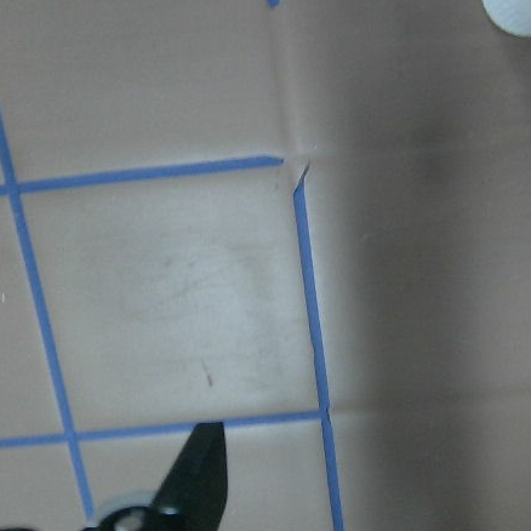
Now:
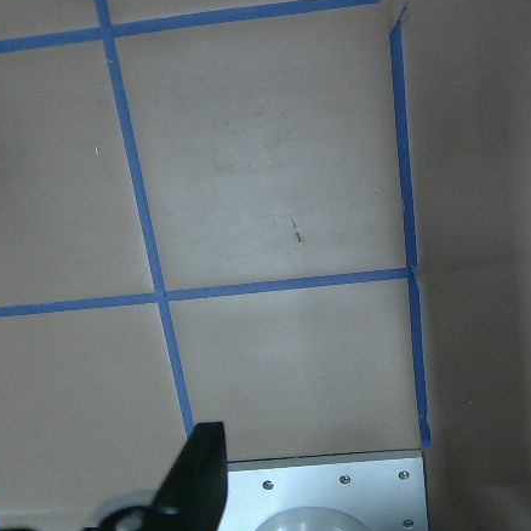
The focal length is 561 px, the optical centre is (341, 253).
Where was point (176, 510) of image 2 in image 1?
on the gripper
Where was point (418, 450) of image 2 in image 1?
out of view
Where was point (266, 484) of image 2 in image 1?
out of view
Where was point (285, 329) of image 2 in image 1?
hidden
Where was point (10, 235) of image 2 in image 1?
out of view
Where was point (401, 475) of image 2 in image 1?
out of view
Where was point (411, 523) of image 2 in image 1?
out of view
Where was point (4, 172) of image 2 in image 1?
out of view
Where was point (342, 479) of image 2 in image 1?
out of view
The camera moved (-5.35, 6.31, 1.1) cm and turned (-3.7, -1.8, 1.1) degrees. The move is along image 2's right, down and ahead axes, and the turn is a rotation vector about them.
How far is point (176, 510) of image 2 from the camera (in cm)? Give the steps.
In image 1: it moves with the camera, so can't triangulate
Depth by eye ≈ 11.1 cm
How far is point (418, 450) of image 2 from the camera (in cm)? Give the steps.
In image 1: out of view, so can't triangulate
Depth by eye ≈ 58.8 cm
